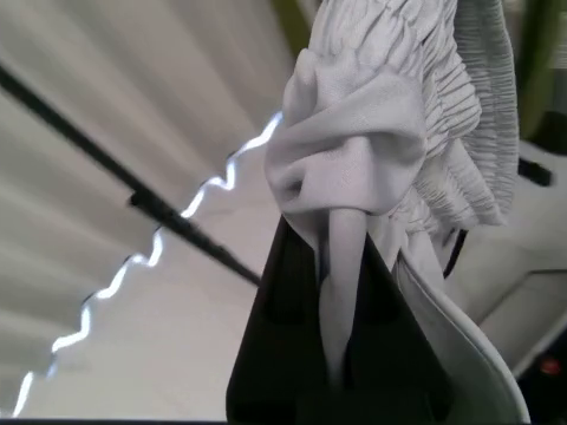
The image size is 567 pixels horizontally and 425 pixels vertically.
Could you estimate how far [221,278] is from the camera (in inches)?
52.25

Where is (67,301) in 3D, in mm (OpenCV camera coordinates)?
(-813, 338, 1424)

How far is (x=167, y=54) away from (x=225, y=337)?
893 millimetres

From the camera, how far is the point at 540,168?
104.9 cm

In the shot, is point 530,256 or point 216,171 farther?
point 216,171

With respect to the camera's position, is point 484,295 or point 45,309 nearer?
point 484,295

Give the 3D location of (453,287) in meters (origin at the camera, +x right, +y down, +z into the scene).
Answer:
(0.453, 0.201, 1.016)

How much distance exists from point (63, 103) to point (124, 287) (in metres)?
0.74

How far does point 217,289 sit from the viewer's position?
4.308 ft

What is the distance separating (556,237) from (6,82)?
1.18 meters

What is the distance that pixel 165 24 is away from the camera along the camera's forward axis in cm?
108.6

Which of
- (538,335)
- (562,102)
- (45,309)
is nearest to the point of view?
(538,335)

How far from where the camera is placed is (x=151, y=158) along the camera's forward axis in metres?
1.31

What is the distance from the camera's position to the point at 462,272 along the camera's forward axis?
3.378 feet

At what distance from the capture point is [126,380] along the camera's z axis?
1.28 meters

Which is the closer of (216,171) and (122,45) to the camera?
(122,45)

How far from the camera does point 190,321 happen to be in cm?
129.3

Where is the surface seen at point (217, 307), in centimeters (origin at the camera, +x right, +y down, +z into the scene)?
(-22.0, 32.1, 128.0)

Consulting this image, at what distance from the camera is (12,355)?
1314 mm

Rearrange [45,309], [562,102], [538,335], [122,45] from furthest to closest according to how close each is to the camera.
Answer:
[45,309], [122,45], [562,102], [538,335]

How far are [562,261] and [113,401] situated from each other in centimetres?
140.1

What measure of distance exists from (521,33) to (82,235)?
1324 millimetres

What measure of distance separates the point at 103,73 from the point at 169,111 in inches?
9.28
